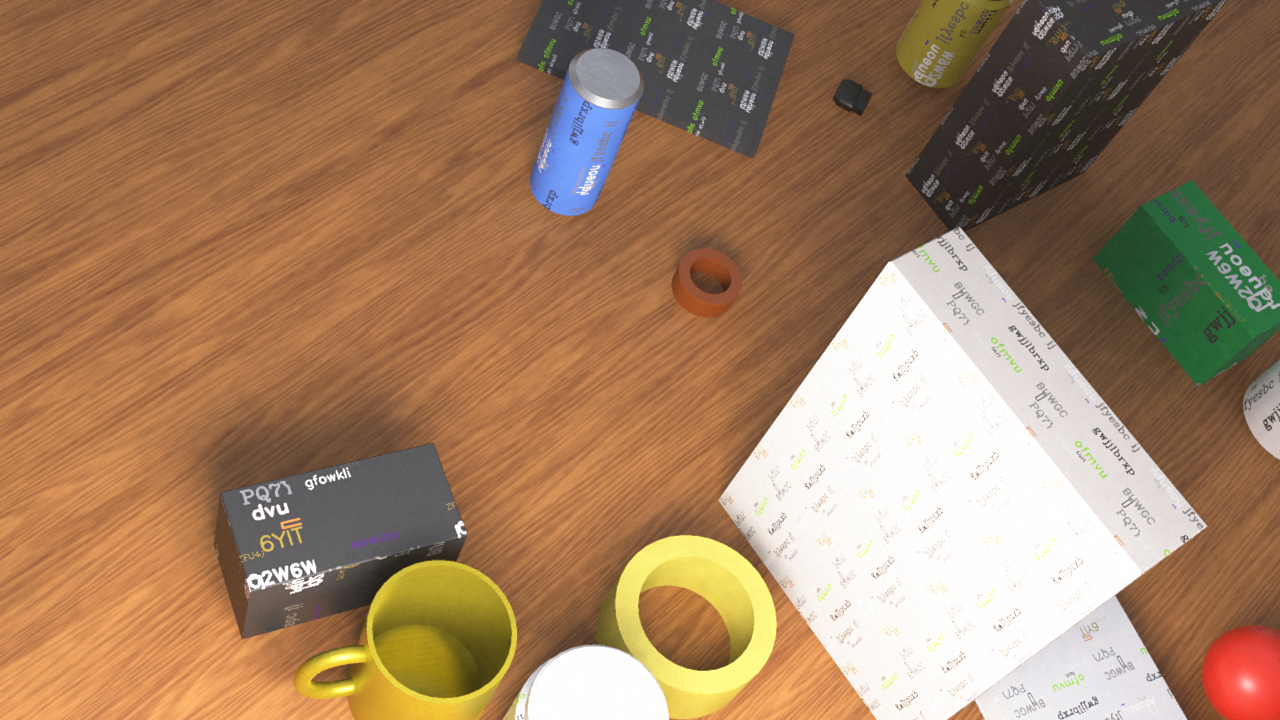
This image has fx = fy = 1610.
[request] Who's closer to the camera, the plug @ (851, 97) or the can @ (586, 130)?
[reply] The can is closer.
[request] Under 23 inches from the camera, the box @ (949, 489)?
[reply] No.
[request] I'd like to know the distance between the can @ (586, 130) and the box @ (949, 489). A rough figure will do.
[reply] Approximately 15 inches.
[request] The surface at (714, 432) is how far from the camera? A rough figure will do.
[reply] The depth is 44 inches.
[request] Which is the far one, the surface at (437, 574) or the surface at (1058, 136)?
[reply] Probably the surface at (1058, 136).
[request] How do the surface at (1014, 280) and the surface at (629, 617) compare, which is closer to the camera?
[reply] The nearer one is the surface at (629, 617).
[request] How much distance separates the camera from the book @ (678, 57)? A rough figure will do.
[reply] 51 inches from the camera.
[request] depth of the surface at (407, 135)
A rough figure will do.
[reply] I'd estimate 47 inches.
